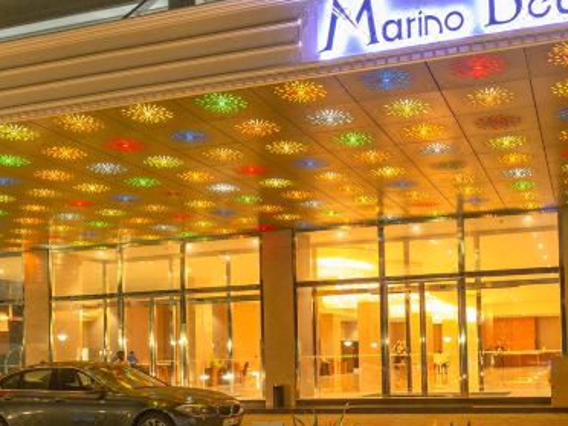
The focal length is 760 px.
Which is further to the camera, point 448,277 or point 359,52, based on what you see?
point 448,277

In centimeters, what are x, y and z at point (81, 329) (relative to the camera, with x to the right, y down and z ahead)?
(-580, 343, 2252)

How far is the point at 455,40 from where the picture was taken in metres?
8.19

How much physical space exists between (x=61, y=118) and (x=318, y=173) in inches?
185

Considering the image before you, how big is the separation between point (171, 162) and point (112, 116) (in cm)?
251

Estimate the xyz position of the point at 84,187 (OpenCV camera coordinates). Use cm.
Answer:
(-365, -41, 1486)

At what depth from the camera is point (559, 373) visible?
15.3 metres

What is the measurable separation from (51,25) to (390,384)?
10.7 m

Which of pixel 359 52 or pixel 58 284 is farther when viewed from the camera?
pixel 58 284

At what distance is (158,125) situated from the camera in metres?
11.0

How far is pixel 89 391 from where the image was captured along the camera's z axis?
40.4 feet

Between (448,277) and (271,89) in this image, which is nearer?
(271,89)

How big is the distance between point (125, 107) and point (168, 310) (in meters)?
12.1

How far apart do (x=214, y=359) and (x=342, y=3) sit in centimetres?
1390

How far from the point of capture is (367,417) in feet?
52.2

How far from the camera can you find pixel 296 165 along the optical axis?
13.2 meters

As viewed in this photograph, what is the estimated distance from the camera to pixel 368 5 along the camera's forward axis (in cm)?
863

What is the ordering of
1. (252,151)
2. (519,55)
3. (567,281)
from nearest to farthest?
(519,55), (252,151), (567,281)

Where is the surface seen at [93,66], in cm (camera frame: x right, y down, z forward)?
(-231, -175, 1013)

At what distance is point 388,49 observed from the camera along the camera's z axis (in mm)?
8481

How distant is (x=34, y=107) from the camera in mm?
10470

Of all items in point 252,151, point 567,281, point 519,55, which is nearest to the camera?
point 519,55

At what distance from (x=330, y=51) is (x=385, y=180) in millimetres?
5879
